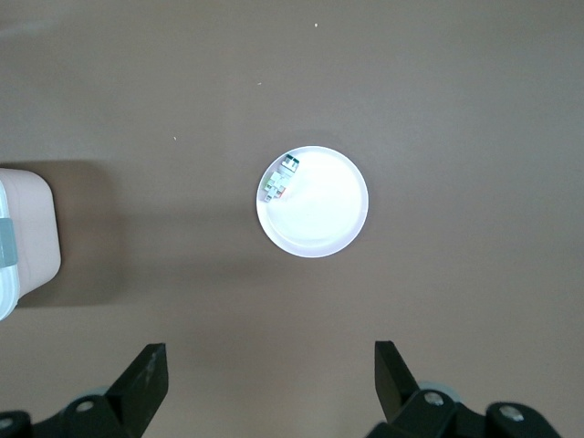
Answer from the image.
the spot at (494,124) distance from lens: 57.5 cm
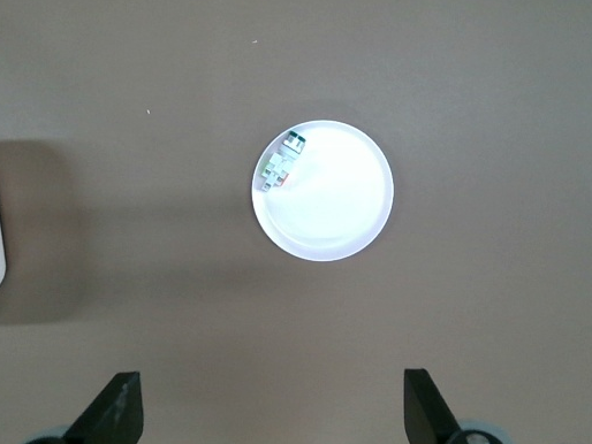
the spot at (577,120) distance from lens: 57.1 cm
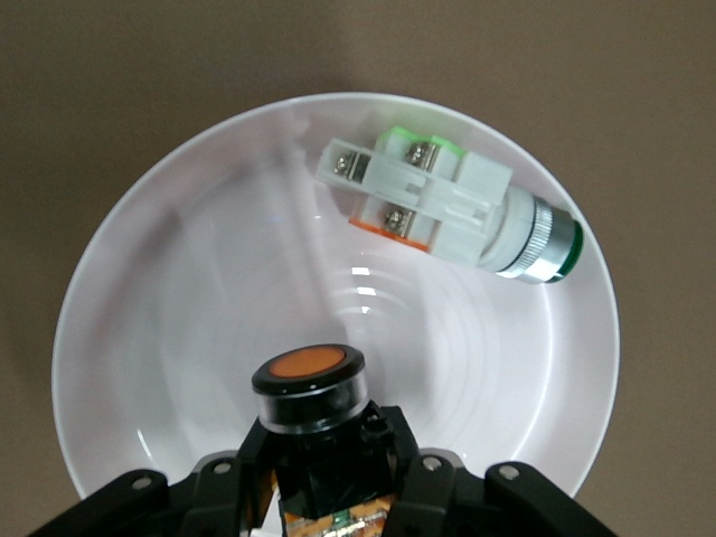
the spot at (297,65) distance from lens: 13.7 cm
